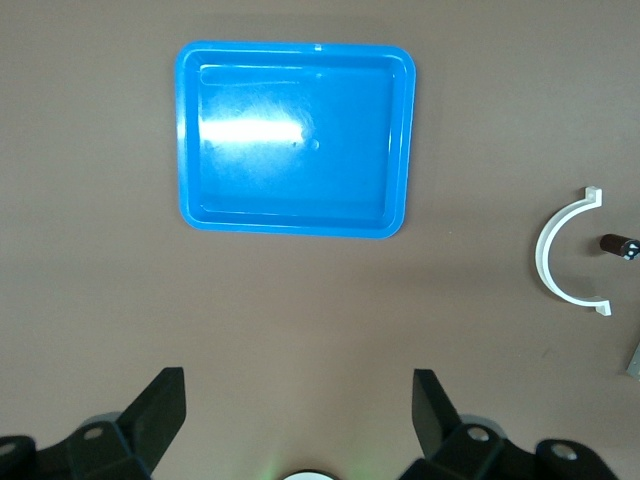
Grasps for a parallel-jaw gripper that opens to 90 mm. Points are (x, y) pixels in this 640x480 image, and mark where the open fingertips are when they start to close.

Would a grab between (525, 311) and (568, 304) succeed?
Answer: No

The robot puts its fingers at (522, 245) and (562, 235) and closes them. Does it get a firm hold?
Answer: Yes

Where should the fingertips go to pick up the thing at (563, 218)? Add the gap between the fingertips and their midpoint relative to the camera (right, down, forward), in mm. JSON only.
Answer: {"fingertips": [[527, 264], [549, 260]], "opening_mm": 33, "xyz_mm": [330, 28, 591]}

